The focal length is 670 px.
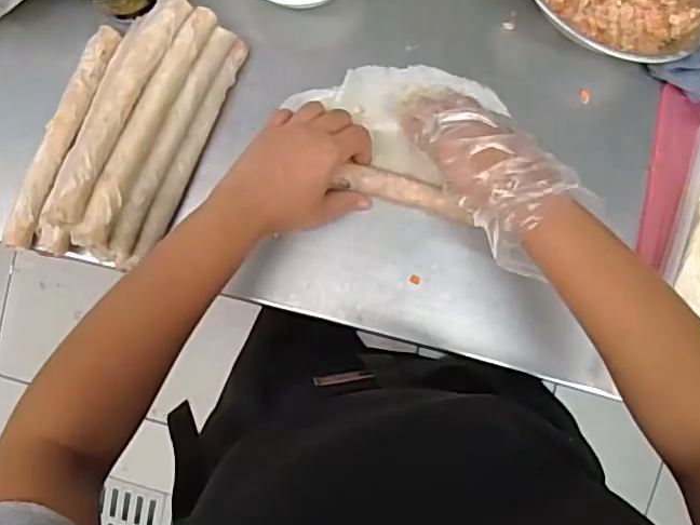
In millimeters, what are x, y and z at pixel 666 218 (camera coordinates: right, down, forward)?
(282, -49, 552)

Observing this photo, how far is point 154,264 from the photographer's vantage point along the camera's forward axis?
41.5 centimetres

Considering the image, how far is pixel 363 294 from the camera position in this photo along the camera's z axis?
55.2 cm

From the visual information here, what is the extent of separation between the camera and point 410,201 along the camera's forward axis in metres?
0.537

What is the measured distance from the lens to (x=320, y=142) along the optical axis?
0.491 metres

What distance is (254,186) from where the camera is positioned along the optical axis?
1.555ft

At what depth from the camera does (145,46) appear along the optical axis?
49.6 centimetres

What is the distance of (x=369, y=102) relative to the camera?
0.562 metres

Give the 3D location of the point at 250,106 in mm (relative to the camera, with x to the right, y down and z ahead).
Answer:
(-86, -139, 570)

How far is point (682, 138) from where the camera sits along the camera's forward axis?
558 millimetres

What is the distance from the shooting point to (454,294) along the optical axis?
0.560 meters
